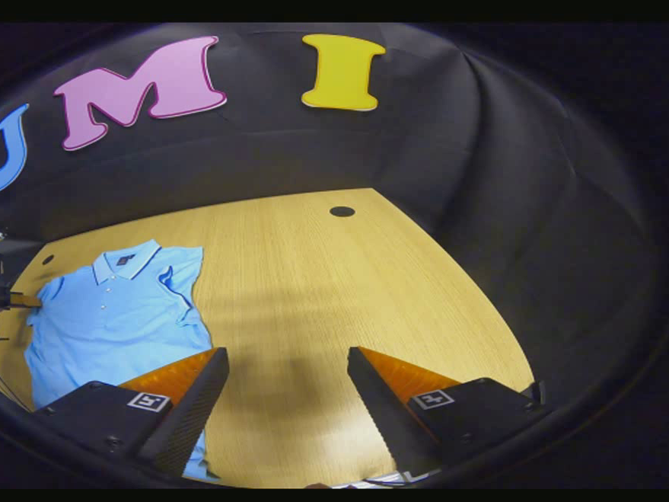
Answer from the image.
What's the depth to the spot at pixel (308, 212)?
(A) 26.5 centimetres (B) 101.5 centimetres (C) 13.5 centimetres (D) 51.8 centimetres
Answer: D
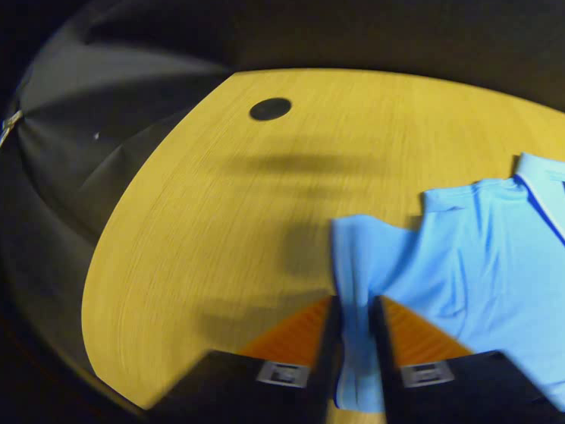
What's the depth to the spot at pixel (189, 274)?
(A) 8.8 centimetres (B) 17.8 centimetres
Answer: B
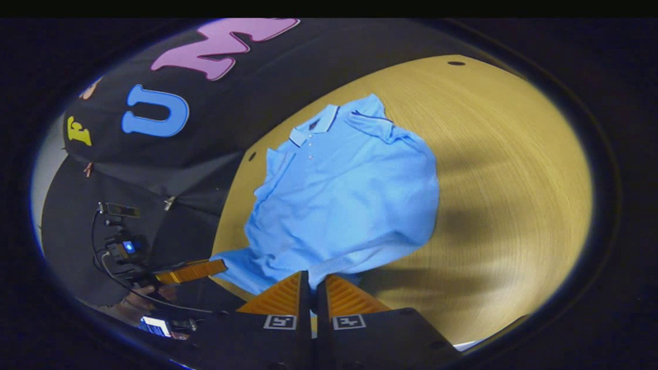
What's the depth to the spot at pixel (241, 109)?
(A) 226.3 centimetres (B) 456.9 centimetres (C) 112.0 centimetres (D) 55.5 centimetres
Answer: D
